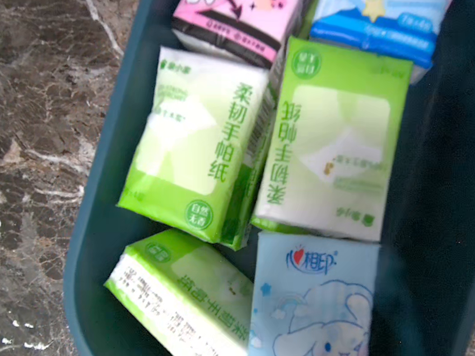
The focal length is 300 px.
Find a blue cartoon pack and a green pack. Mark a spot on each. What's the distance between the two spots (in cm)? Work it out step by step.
Blue cartoon pack: at (313, 274), depth ~ 12.9 cm
Green pack: at (184, 291), depth ~ 14.0 cm
Offset across the image ~ 5.9 cm
Depth offset = 14.0 - 12.9 = 1.1 cm
Distance = sqrt(offset across the image**2 + depth offset**2) = sqrt(5.9**2 + 1.1**2) = 6.0 cm
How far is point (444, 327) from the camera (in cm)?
12.7
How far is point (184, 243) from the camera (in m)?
0.160
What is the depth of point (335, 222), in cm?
12.5
